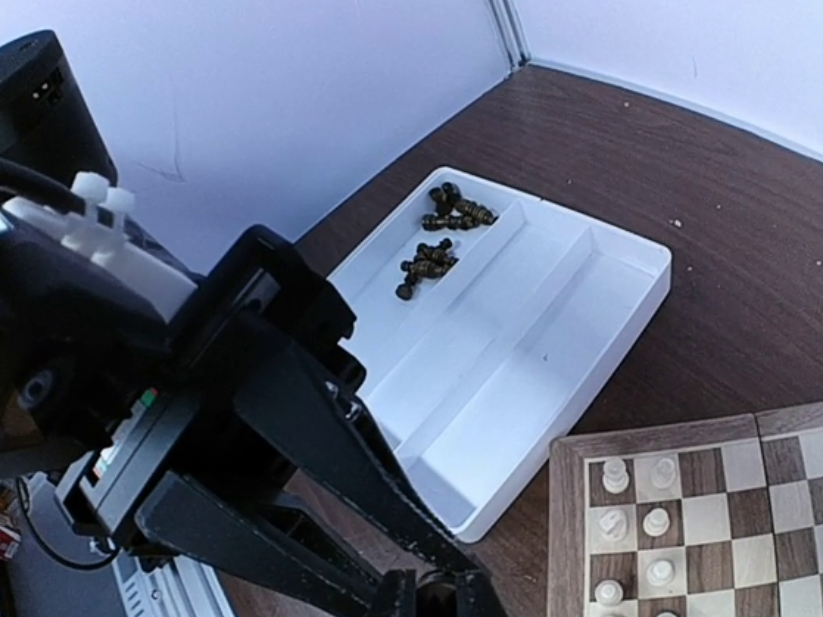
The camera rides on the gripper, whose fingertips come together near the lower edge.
The white tray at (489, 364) is located 308 millimeters from the end effector's fingertips.
Relative to my fingers, the square wooden chessboard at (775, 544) is on my right.
The depth of the square wooden chessboard is 230 millimeters.
